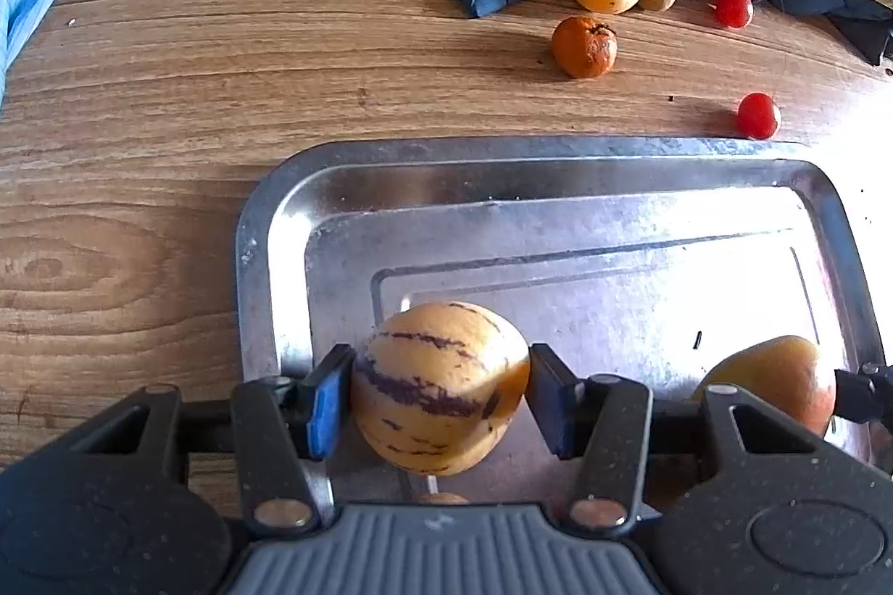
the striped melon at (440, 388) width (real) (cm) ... 4
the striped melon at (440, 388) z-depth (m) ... 0.12
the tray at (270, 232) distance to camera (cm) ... 17
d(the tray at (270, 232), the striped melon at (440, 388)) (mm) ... 80
